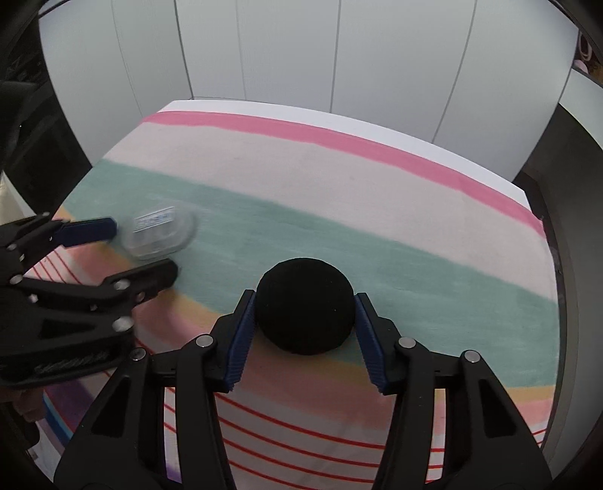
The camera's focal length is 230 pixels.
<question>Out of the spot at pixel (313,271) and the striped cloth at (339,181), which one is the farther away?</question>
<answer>the striped cloth at (339,181)</answer>
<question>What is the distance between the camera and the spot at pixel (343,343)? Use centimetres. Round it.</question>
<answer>about 11 cm</answer>
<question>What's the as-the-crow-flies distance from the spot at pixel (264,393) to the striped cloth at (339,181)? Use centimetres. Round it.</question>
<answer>about 16 cm</answer>
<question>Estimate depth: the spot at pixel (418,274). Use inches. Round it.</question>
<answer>about 5 in</answer>
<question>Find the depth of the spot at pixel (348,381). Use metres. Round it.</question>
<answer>about 0.10 m</answer>
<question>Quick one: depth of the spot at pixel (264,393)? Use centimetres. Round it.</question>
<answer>about 10 cm</answer>
